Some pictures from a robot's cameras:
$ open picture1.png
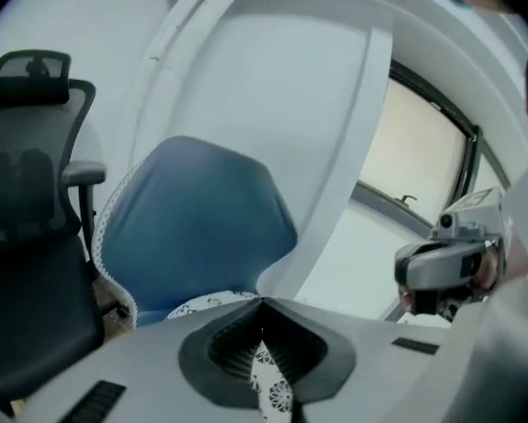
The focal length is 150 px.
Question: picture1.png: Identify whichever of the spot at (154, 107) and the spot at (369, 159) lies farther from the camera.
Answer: The spot at (369, 159) is further.

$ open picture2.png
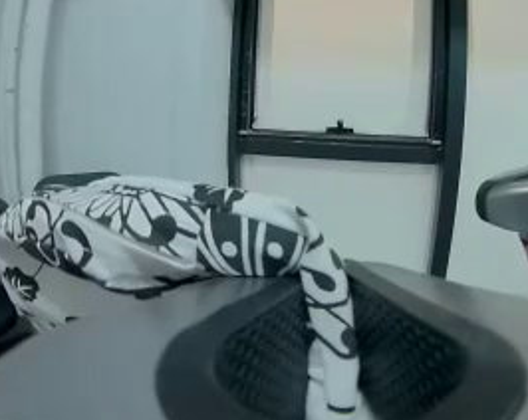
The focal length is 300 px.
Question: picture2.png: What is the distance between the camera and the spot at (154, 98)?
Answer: Around 103.7 centimeters.

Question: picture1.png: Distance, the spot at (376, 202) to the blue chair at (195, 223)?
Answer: Close to 86.7 centimeters.

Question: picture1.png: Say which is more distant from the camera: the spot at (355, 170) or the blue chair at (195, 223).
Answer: Looks like the spot at (355, 170).

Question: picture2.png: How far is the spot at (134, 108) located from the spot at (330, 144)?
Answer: About 78.4 centimeters apart.

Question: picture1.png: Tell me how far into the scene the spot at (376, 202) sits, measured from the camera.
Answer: I'd estimate 70.0 centimeters.

